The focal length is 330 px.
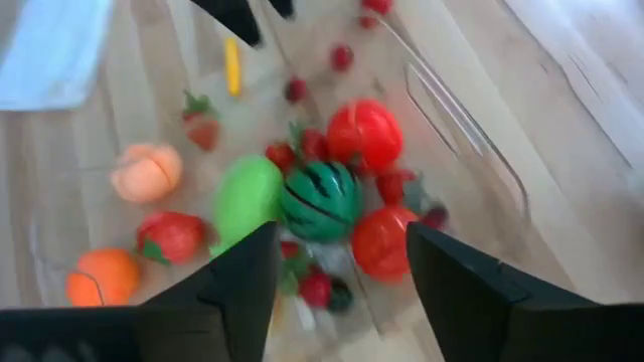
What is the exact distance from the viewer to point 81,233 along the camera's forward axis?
307 millimetres

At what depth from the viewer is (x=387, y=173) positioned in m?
0.249

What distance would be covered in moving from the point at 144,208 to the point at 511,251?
1.043 feet

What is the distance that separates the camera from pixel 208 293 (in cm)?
6.1

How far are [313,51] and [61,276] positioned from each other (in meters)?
0.317

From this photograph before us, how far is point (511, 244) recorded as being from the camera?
0.827 ft

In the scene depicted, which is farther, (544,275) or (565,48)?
(565,48)

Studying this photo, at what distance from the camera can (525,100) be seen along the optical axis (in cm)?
28.1

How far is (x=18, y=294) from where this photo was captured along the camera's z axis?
0.299m

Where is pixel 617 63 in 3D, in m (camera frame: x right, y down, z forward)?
(0.254, -0.100, 0.277)

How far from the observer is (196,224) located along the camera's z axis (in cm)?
27.3

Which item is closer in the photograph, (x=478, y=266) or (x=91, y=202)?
(x=478, y=266)

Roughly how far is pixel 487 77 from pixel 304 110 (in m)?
0.168

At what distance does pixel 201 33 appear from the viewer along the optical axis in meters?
0.350

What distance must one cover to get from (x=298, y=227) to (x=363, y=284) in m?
0.077

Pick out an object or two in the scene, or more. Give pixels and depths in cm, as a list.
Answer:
- lime-green fruit [247, 199]: 24.5 cm
- striped watermelon [321, 199]: 21.7 cm

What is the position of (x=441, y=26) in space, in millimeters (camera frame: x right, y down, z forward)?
(115, -148, 311)

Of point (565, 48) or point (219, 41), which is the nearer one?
point (565, 48)
